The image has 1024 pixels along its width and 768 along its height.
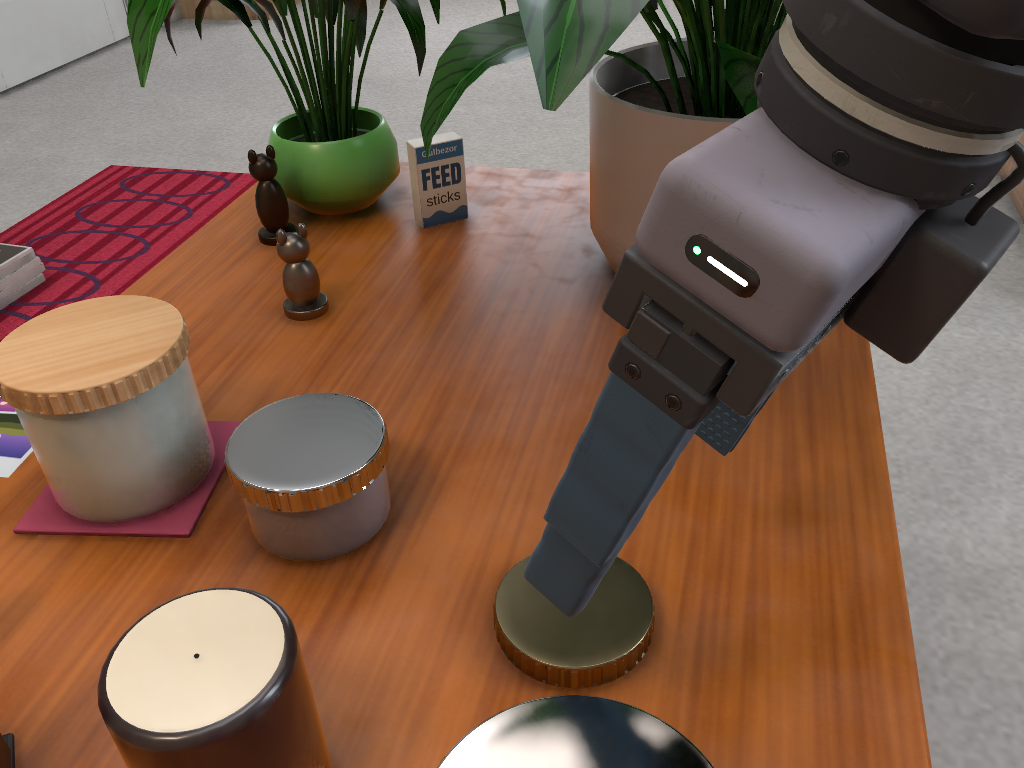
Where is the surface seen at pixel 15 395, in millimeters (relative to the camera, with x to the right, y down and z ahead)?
(-243, 6, 435)

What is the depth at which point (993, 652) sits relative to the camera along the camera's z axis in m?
0.93

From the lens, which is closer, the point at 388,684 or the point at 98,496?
the point at 388,684

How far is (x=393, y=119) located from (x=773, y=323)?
7.779ft

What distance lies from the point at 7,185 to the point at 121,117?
0.50 metres

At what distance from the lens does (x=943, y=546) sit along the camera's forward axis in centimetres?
105.8

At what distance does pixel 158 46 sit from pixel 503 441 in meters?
3.20

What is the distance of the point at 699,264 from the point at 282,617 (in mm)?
208

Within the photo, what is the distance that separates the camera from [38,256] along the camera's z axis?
5.885ft

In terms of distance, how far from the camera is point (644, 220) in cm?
20.7

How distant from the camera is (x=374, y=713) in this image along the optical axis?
0.39 m

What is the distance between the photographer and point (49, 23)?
2.92m

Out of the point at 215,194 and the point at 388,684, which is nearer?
the point at 388,684

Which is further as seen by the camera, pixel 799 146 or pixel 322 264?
pixel 322 264

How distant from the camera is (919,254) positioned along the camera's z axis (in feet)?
0.71

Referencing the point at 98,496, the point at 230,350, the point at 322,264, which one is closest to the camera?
the point at 98,496

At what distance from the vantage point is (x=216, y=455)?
20.84 inches

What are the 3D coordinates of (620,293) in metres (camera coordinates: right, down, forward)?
(0.027, -0.023, 0.221)

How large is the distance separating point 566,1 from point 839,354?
404mm

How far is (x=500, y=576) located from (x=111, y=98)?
2.72m

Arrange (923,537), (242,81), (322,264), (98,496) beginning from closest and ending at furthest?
(98,496) → (322,264) → (923,537) → (242,81)

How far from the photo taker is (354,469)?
437mm

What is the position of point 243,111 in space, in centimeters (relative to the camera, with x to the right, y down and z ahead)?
(-76.8, -77.9, 253.4)
